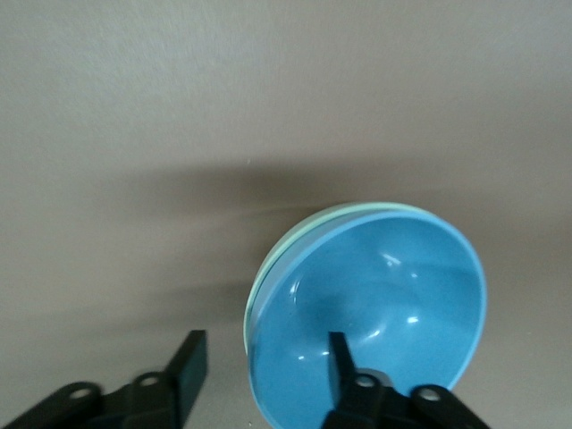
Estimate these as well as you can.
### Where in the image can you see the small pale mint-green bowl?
(x=268, y=273)

